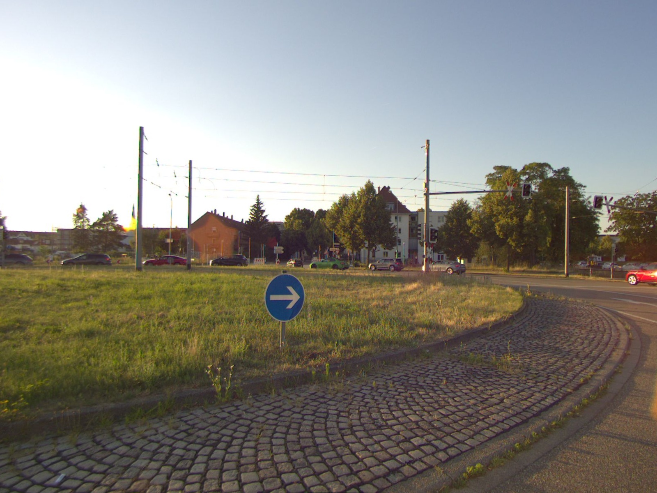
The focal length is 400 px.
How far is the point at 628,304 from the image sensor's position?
1285 centimetres

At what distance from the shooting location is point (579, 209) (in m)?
57.8

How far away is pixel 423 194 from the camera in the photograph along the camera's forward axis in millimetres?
26240

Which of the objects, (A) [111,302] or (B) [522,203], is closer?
(A) [111,302]

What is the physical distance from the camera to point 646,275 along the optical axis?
28.2m

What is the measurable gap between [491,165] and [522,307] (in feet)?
163

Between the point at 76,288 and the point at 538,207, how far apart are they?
4571cm

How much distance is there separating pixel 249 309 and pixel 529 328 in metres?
5.31

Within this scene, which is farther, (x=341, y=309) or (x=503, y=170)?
(x=503, y=170)

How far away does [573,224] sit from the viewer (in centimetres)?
5538

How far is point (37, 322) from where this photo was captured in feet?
20.1

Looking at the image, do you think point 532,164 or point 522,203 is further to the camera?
point 532,164

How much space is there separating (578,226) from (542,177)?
14459 millimetres

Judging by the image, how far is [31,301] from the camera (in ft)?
27.7

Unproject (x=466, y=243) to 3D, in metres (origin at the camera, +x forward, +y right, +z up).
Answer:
(59.68, 20.42, 0.42)

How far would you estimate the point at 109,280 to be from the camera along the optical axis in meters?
12.4

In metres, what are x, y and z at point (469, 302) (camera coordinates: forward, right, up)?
(10.24, 3.57, -1.36)

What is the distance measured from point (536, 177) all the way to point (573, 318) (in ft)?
152

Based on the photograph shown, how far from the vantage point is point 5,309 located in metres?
7.44

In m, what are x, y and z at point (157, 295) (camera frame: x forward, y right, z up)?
(9.15, -3.87, -1.07)

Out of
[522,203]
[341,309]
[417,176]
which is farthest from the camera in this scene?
[522,203]

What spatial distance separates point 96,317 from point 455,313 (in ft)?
21.6

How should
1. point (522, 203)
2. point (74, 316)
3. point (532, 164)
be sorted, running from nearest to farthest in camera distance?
1. point (74, 316)
2. point (522, 203)
3. point (532, 164)
